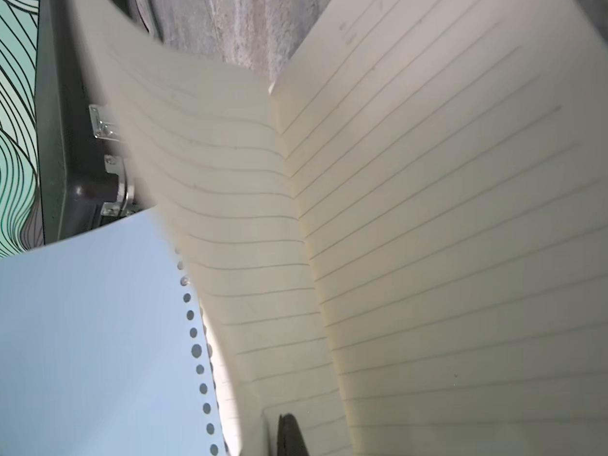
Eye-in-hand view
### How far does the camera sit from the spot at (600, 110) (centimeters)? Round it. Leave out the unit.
8

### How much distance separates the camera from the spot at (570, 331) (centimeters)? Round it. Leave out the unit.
8

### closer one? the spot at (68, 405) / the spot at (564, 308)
spot at (564, 308)

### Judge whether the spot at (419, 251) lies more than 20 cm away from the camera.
no

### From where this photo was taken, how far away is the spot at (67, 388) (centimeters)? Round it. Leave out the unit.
17

